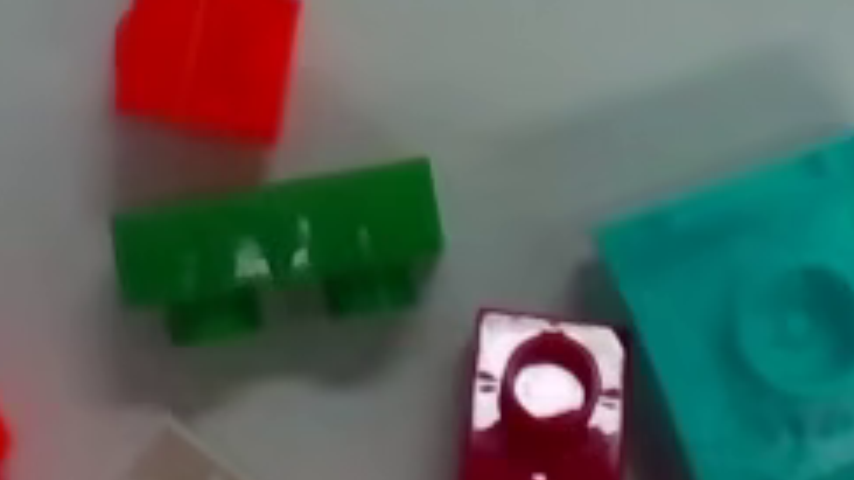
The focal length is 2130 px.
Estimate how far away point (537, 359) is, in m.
0.205
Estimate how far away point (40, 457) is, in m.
0.214
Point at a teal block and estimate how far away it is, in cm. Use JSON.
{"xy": [824, 359], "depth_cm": 20.4}
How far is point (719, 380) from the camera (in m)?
0.204
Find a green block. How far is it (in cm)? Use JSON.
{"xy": [351, 236], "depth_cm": 20.3}
